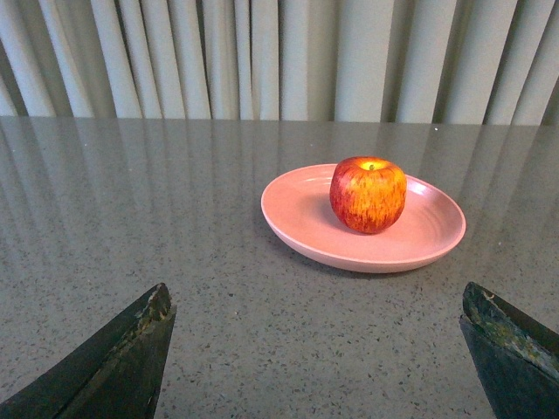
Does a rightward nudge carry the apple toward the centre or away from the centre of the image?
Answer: Away from the centre
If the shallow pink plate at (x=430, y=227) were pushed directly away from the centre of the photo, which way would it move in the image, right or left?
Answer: Right
